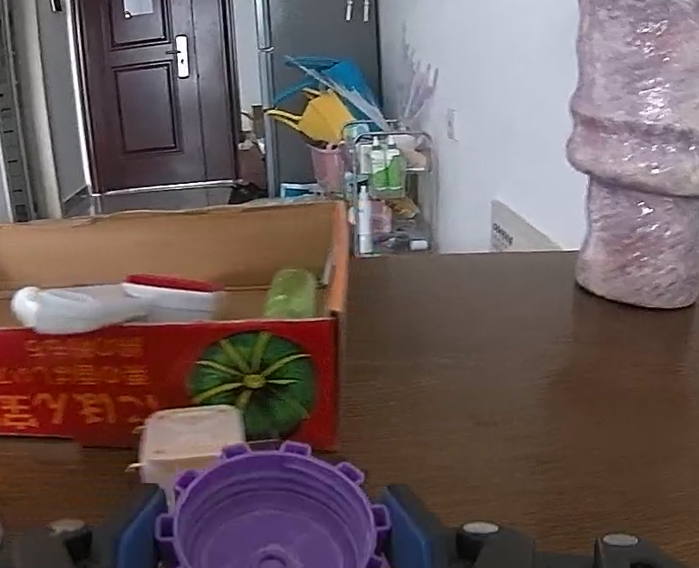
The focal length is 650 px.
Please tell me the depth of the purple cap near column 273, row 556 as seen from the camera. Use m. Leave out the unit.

0.128

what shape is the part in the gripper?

round, with tabs around the rim

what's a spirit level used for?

It checks whether a surface is horizontal or vertical.

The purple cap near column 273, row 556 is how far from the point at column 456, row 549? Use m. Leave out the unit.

0.046

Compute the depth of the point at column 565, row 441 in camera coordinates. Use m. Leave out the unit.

0.314

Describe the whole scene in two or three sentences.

A brown tabletop has an open cardboard box with a few items inside and a shiny mottled pink, column-like object to the right. A gripper in the foreground is holding a purple part. Behind the table there's a dark door, a white wall and a small cart with bottles on it.

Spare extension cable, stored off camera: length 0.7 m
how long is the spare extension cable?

0.7 m

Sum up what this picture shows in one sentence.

A gripper holds a purple lid-like part over a brown table, with an open cardboard box and a few items nearby.

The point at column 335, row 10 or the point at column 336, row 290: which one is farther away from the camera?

point at column 335, row 10

